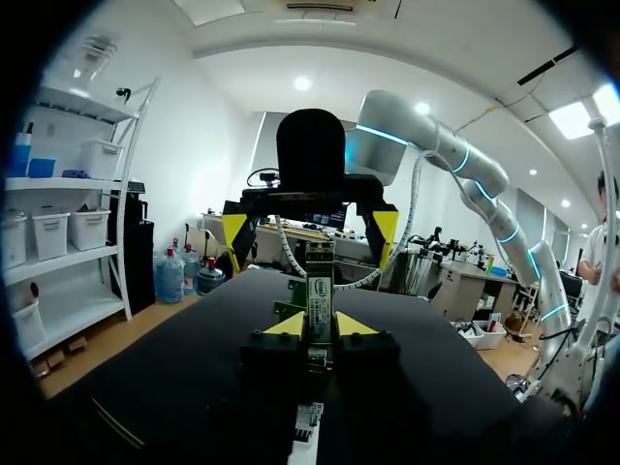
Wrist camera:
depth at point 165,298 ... 1.38m
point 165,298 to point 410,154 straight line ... 3.75m
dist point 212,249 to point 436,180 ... 3.28m
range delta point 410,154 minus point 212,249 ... 0.98m
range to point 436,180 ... 2.80m
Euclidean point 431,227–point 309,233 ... 1.91m
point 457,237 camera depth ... 2.73m
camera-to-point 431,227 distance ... 2.86m
